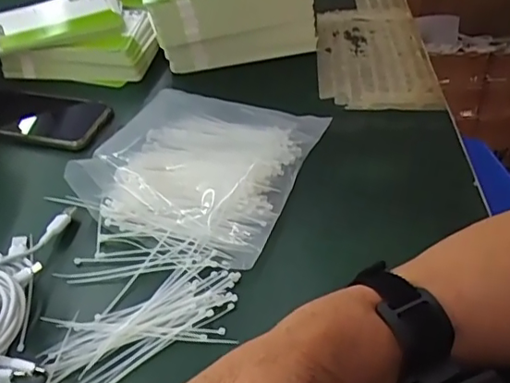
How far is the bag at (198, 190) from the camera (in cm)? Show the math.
Edge pixels: (66, 164), (268, 239)
Physical size ≈ 20.3 cm
Apparent size = √((268 − 66)² + (239 − 164)²) = 215 px
Focal length ≈ 550 px
Depth = focal length × physical size / apparent size = 550 × 20.3 / 215 = 51.9 cm
